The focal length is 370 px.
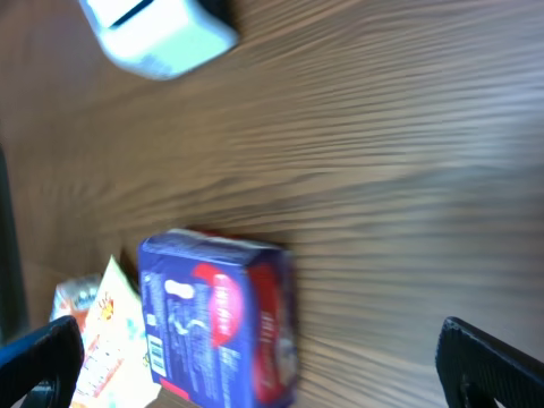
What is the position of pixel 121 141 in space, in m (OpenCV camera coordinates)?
(-0.159, -0.066, 0.381)

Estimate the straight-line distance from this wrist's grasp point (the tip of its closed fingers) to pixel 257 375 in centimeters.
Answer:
17.1

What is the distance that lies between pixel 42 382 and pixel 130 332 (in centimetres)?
32.8

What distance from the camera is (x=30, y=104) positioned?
49.7 centimetres

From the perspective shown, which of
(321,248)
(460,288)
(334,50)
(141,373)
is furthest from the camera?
(141,373)

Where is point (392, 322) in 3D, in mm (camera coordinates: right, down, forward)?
(76, 75, 236)

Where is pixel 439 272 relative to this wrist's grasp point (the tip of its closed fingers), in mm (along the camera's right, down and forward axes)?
(101, 5, 122)

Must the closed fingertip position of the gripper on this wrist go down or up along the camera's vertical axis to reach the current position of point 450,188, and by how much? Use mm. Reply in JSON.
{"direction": "up", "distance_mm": 43}

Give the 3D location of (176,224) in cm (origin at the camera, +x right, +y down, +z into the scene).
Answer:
(-9.1, 2.0, 34.6)

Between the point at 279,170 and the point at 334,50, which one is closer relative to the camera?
the point at 334,50

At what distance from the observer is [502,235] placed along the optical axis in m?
0.196

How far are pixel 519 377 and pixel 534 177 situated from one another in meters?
0.152

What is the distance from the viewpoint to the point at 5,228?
22.26 inches

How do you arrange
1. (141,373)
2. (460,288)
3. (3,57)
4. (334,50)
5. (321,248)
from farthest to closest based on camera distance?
1. (3,57)
2. (141,373)
3. (321,248)
4. (334,50)
5. (460,288)

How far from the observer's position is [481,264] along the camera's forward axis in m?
0.203

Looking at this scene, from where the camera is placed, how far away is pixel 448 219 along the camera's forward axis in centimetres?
21.0

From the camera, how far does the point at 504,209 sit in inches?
7.65

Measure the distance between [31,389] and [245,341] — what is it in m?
0.177

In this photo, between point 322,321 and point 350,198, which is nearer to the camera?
point 350,198

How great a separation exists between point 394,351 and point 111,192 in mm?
324

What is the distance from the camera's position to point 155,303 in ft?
0.943

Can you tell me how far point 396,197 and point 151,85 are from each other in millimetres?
248

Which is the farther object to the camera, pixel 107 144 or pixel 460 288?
pixel 107 144

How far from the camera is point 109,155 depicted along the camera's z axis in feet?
1.302

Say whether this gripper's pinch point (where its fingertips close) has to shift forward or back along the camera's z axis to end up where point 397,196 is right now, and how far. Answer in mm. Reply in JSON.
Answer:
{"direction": "forward", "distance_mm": 130}

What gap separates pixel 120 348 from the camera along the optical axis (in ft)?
1.270

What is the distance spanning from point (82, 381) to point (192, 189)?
0.268m
